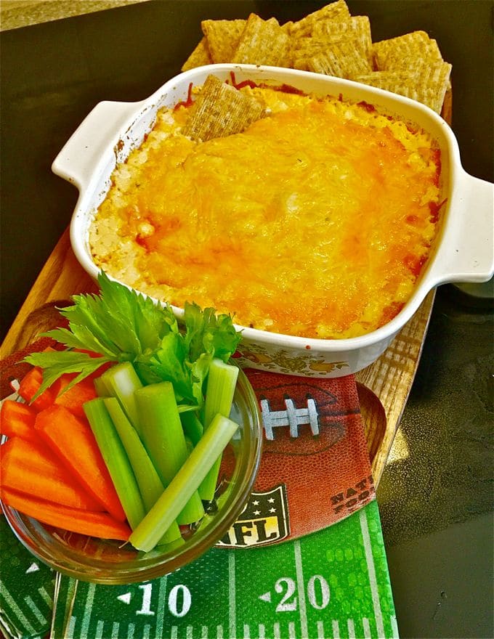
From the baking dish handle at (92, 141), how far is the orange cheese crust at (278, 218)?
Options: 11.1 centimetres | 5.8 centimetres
11.1 centimetres
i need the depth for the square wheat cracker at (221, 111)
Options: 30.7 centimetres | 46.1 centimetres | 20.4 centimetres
46.1 centimetres
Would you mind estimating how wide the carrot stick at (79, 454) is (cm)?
1.6 centimetres
